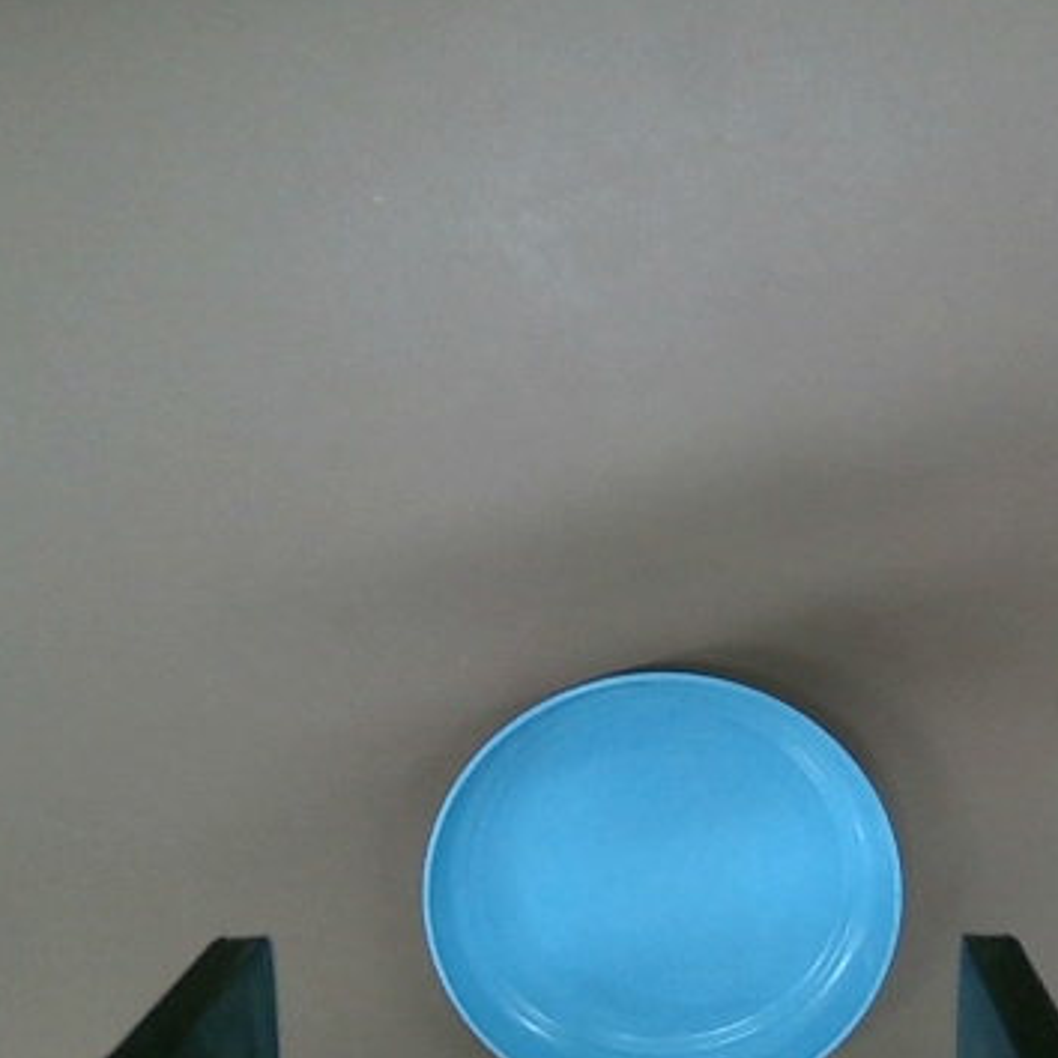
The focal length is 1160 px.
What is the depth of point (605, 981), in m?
0.501
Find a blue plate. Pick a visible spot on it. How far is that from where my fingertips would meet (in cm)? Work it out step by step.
Where the fingertips would meet: at (620, 962), depth ≈ 16.4 cm
Blue plate: at (667, 883), depth ≈ 49.5 cm
Forward = object depth - fingertip depth = 49.5 - 16.4 = 33.1 cm
Right of the fingertips ≈ -0.1 cm
Down from the fingertips ≈ 9.1 cm
Straight-line distance = √(forward² + right² + down²) = √(33.1² + (-0.1)² + 9.1²) = 34.3 cm
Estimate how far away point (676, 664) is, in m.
0.486
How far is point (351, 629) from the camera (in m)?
0.481
